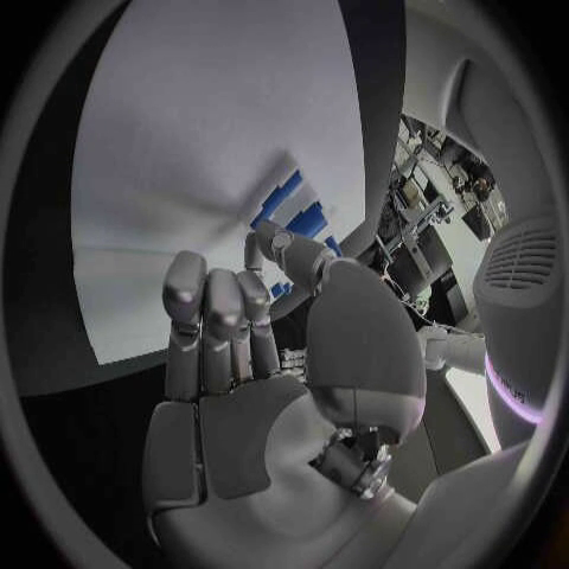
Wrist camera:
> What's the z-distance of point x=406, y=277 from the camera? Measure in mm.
1052 mm
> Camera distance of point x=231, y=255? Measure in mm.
162 mm
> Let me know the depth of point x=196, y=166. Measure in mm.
74 mm
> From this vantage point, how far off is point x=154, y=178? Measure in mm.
63 mm
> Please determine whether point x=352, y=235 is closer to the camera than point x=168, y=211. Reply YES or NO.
NO
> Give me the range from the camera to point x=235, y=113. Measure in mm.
63 mm
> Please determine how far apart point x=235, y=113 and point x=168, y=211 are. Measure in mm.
62 mm
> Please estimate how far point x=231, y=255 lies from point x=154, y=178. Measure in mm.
103 mm
